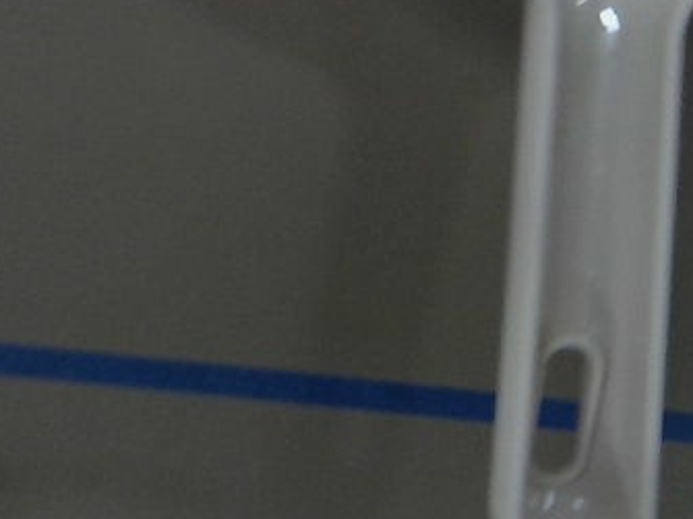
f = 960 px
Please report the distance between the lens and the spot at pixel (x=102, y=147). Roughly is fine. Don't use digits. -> Twenty-nine centimetres
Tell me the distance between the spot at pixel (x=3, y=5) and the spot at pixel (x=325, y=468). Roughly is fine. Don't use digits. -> Seventeen centimetres
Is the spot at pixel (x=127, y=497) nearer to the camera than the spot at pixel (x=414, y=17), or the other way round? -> The spot at pixel (x=414, y=17)
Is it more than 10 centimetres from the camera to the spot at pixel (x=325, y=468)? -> Yep
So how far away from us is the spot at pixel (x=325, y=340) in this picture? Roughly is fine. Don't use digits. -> Thirty-one centimetres
